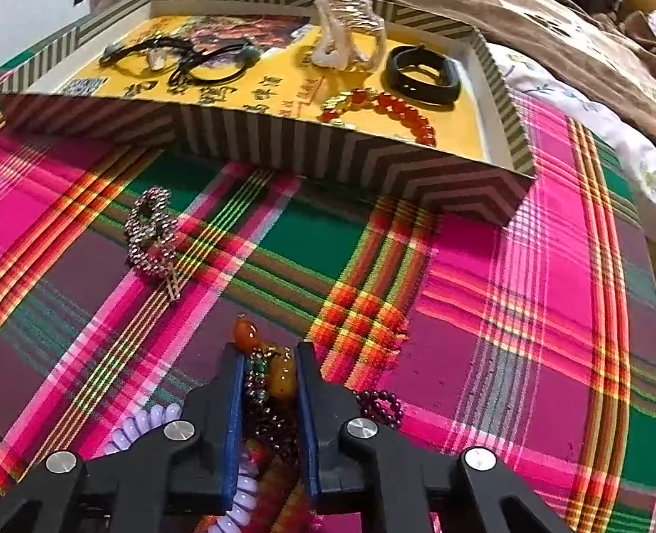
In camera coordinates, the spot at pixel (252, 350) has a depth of 4.5in.
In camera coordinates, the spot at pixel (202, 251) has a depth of 6.1in.
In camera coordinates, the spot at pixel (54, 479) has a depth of 2.0in.
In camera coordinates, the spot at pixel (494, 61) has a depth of 9.5in.
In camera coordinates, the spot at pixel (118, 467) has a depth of 2.5in.
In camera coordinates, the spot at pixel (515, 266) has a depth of 6.9in.
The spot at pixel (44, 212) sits 6.1in from the camera.
